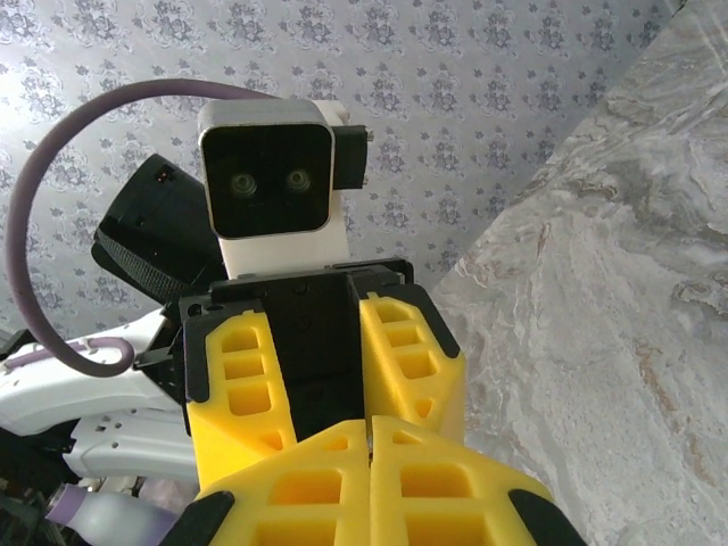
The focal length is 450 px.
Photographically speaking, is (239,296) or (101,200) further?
(101,200)

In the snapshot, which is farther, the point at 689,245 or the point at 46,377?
the point at 689,245

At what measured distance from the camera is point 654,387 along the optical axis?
344 millimetres

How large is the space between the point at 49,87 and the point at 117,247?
473 millimetres

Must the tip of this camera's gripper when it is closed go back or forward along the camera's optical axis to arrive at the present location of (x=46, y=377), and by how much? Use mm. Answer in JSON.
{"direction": "forward", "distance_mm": 200}

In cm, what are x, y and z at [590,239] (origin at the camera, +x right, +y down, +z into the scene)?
(24.6, -3.6, 48.4)

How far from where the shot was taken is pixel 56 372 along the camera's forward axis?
0.967 ft

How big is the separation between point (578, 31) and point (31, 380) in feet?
2.52

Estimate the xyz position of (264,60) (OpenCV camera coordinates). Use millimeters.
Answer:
(-130, -271, 566)

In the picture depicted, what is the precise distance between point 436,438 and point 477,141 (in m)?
0.65

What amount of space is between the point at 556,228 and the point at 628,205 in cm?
8.4

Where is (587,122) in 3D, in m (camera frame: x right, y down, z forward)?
(0.306, -0.208, 0.610)

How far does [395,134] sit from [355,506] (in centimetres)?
62.2

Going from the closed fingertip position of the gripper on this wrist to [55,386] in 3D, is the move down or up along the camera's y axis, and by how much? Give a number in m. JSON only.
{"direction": "down", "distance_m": 0.039}

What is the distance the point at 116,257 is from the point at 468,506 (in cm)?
20.3

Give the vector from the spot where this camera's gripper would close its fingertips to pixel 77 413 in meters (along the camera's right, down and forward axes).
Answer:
(-0.201, 0.062, 0.211)

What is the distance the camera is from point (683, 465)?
30.1 cm

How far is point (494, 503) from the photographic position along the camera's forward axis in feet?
0.20

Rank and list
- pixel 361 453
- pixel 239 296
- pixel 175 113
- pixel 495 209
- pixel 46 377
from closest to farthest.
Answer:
pixel 361 453, pixel 239 296, pixel 46 377, pixel 175 113, pixel 495 209

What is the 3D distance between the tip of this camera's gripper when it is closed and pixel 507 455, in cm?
36.7

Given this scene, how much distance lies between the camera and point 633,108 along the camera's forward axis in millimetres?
554

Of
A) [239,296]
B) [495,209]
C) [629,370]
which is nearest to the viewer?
[239,296]

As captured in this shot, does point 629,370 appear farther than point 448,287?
No

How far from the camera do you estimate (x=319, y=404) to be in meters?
0.15

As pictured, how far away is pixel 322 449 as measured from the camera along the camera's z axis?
7.7 cm

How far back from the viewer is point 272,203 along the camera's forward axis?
154mm

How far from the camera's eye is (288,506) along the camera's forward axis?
0.197 ft
